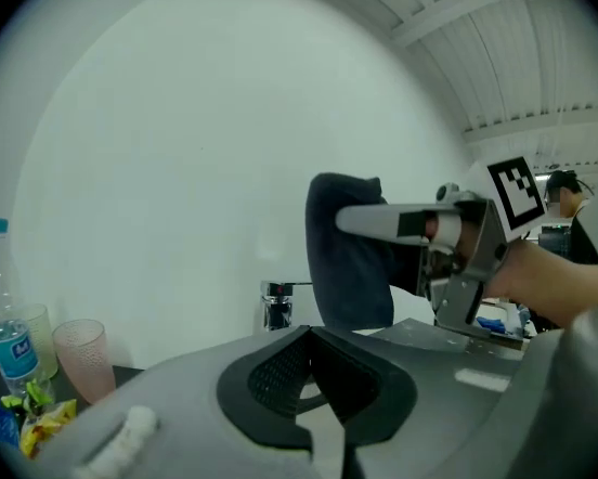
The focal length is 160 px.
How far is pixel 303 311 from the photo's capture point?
311mm

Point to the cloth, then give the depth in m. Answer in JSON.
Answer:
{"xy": [347, 259], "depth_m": 0.146}

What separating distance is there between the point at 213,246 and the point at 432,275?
0.282 metres

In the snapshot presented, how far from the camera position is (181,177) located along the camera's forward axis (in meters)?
0.219

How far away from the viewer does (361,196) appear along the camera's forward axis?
13.5 centimetres

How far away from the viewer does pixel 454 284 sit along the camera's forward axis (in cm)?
9.9

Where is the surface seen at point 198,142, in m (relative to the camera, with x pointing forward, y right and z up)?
(0.231, -0.168, 0.164)

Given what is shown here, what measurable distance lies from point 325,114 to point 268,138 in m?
0.187

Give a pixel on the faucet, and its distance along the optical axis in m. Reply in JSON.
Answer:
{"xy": [274, 305], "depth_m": 0.201}

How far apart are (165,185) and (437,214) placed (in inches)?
13.11

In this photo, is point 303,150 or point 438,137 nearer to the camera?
point 303,150

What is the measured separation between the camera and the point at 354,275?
14.5 centimetres

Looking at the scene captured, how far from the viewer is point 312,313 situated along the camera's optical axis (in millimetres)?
319

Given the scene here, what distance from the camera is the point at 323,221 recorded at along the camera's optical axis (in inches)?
5.83

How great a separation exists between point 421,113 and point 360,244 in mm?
1181

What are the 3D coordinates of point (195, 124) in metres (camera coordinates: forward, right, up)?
(0.227, -0.179, 0.201)

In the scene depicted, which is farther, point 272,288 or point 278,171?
point 278,171

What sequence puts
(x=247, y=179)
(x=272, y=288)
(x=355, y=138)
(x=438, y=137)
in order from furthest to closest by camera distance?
1. (x=438, y=137)
2. (x=355, y=138)
3. (x=247, y=179)
4. (x=272, y=288)

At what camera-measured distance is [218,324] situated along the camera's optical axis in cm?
23.5
